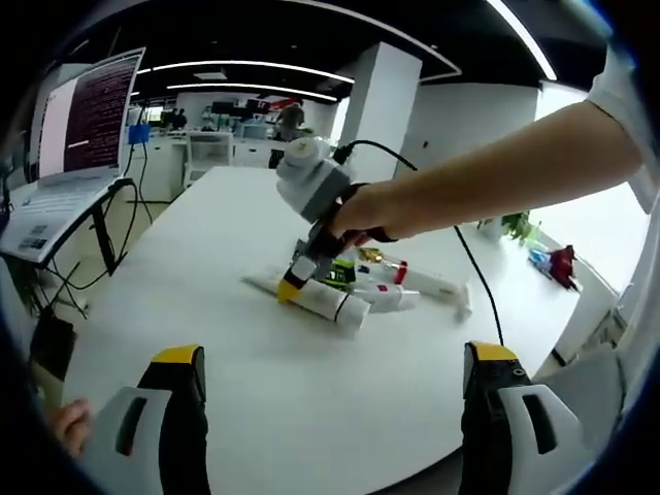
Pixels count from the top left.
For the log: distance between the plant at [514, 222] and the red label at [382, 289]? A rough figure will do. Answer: About 917 mm.
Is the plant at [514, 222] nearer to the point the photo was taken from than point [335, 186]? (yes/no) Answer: No.
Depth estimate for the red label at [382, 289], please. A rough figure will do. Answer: About 317 mm.
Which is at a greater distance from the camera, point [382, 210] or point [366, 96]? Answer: Point [366, 96].
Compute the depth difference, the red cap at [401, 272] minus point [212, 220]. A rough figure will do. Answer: About -64 mm.
